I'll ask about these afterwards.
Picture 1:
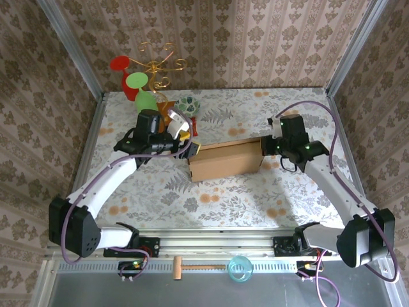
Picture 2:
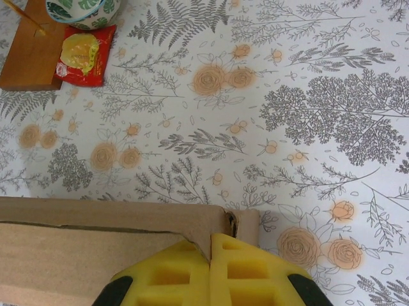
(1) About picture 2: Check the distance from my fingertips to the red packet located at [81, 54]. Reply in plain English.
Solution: Straight-line range from the fingertips to the red packet located at [81, 54]: 0.384 meters.
